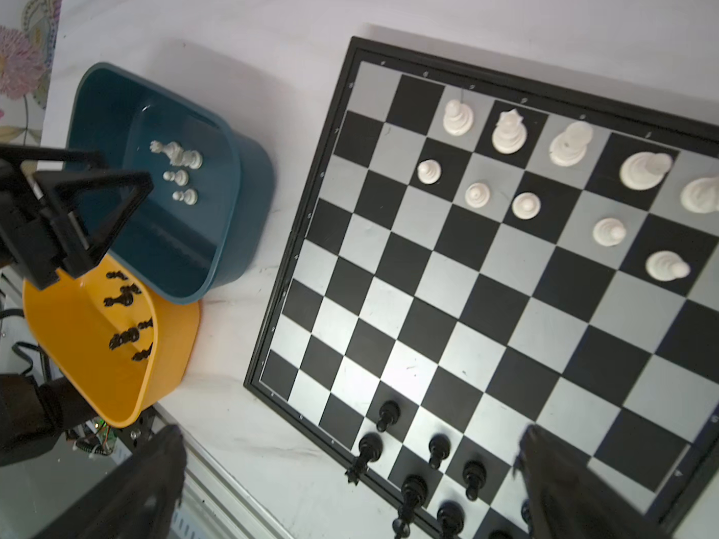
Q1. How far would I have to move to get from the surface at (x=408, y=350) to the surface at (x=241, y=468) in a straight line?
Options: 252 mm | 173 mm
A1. 252 mm

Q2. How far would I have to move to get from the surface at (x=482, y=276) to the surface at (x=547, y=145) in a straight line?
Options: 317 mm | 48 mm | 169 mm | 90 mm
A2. 90 mm

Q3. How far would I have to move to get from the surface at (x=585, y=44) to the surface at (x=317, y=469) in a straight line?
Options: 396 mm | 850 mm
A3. 396 mm

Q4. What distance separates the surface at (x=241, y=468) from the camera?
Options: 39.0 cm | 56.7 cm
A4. 39.0 cm

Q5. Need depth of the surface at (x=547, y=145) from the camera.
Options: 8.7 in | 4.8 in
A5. 8.7 in

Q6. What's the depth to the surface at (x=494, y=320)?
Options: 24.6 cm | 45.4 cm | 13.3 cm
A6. 24.6 cm

